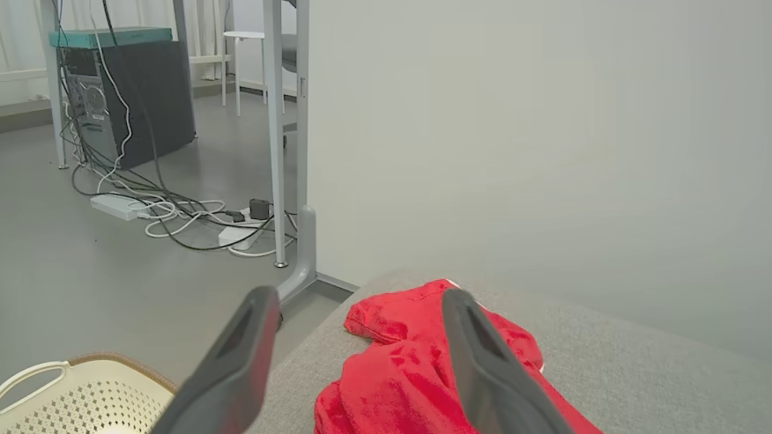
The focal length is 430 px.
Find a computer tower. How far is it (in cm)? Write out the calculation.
Pixel: (152, 83)
Endpoints: (69, 112), (189, 93)
Size in pixels = √((189 − 69)² + (112 − 93)²) = 121 px
Real size ≈ 45.4 cm
Depth = focal length × real size / size in pixels = 430 × 45.4 / 121 = 161.3 cm
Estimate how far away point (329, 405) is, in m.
0.291
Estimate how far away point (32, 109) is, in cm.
200.8
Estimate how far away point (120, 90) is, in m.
1.513
